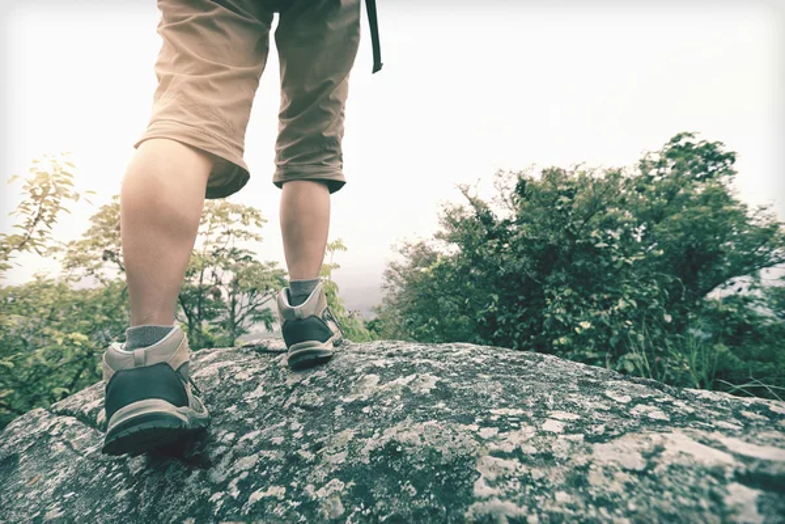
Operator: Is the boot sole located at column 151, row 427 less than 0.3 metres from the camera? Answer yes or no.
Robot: no
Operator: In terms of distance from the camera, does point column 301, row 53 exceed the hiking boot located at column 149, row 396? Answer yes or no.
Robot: yes
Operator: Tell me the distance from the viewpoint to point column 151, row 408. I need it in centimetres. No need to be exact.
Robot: 51
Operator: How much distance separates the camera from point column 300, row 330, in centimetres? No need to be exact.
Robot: 74
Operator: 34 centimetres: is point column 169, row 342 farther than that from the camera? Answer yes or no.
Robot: yes
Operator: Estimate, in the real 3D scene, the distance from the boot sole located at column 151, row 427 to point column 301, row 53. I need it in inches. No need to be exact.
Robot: 24
